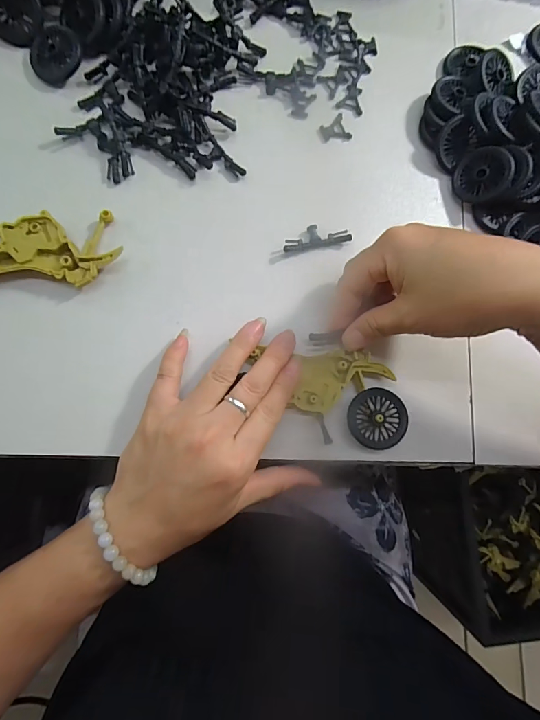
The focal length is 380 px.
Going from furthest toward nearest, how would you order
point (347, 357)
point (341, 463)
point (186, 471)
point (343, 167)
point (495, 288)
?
point (341, 463) → point (343, 167) → point (347, 357) → point (186, 471) → point (495, 288)

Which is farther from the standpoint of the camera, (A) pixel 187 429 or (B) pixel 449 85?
(B) pixel 449 85

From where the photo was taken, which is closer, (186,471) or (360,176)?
(186,471)

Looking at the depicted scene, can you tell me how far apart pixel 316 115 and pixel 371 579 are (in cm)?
42.6

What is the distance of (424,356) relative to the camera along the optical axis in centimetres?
27.4

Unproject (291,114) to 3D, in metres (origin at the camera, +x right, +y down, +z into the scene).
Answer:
(0.016, -0.182, 0.284)

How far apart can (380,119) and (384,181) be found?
0.169 feet

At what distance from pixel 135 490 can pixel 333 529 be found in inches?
10.33

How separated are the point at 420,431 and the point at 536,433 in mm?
77

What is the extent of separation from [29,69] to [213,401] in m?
0.270

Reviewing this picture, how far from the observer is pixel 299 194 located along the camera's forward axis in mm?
275

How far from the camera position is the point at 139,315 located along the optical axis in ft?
0.822

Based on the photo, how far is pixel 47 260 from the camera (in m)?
0.244

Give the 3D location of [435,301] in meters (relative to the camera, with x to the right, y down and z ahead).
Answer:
(0.082, -0.029, 0.189)

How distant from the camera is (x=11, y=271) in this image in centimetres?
24.6

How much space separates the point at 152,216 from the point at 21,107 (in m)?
0.120

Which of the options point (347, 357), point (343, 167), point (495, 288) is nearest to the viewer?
point (495, 288)

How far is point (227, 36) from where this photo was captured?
0.276 metres

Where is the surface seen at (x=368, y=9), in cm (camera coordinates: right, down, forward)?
(7.8, -27.6, 30.3)

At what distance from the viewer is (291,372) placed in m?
0.242

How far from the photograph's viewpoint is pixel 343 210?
0.276 metres

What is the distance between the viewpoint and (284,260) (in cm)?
26.9

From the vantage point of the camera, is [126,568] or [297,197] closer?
[126,568]
